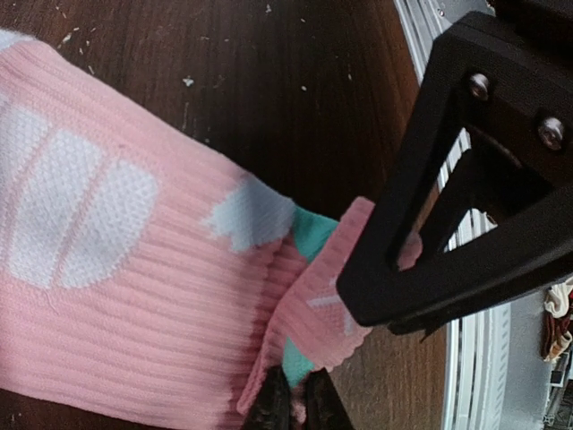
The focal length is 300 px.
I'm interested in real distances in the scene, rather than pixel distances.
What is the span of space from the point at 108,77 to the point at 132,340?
0.083m

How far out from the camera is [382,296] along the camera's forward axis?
0.067 metres

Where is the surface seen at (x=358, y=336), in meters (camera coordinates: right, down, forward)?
(0.019, 0.033, 0.084)

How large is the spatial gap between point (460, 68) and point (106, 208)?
0.093 m

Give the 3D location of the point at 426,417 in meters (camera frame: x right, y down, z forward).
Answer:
(0.085, 0.124, 0.153)

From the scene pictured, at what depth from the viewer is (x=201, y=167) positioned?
0.272 feet

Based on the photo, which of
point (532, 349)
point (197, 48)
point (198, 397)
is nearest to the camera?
point (198, 397)

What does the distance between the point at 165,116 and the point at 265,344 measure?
0.080 meters

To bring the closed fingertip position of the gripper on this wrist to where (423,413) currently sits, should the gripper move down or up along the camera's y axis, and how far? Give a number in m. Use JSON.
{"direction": "down", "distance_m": 0.066}

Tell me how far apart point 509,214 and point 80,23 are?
0.170m

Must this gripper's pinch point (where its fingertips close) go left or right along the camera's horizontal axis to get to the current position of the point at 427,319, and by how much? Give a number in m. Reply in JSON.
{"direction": "right", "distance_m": 0.043}

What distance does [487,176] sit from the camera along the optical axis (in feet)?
0.325

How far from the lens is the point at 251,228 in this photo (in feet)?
0.301

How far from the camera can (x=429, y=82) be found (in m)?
0.065

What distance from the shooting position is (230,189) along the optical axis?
0.089m

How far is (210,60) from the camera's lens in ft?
0.334

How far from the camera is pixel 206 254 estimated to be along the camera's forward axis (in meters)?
0.084

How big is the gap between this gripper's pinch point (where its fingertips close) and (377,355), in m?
0.056

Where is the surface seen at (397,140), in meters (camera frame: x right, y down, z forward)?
(0.058, -0.047, 0.160)

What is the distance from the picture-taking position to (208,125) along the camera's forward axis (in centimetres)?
9.9

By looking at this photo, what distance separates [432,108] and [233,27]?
9.3 centimetres

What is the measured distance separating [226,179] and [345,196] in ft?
0.198

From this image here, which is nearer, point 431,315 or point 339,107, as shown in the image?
point 431,315

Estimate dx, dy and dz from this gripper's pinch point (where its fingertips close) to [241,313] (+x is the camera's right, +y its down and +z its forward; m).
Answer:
(-0.017, -0.025, -0.004)

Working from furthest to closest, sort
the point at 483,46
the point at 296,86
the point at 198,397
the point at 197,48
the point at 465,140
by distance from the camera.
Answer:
the point at 465,140, the point at 296,86, the point at 197,48, the point at 198,397, the point at 483,46

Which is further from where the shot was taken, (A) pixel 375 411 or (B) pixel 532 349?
(B) pixel 532 349

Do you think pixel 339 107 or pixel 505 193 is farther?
pixel 339 107
